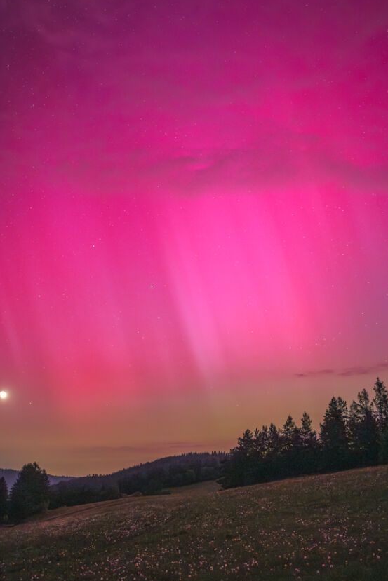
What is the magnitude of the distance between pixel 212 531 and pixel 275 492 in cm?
1703

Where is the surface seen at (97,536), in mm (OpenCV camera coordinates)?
(-6359, 16223, 27622)

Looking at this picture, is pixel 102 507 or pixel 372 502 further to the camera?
pixel 102 507

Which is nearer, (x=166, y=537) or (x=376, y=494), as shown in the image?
(x=166, y=537)

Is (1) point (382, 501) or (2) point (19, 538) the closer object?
(1) point (382, 501)

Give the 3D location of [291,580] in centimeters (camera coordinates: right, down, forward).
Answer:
(309, 920, 1343)

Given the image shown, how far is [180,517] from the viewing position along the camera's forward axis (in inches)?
1224

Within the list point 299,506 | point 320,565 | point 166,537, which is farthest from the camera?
point 299,506

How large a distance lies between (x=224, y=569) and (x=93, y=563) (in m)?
7.60

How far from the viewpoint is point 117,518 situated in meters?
36.4

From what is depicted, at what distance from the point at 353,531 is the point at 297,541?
104 inches

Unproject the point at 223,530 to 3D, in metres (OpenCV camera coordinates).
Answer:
(1.66, 13.61, 23.86)

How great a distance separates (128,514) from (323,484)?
60.0 ft

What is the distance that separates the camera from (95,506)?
7013cm

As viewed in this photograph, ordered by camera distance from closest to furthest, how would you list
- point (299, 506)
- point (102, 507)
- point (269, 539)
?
point (269, 539) < point (299, 506) < point (102, 507)

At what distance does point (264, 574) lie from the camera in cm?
1452

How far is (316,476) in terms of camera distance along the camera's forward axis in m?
52.5

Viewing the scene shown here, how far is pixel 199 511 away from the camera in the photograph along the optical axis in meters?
33.0

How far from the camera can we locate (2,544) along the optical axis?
3243 centimetres

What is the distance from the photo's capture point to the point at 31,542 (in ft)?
98.2

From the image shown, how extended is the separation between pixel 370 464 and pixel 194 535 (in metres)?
66.5

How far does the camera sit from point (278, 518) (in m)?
25.2

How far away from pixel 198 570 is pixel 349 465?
246 feet
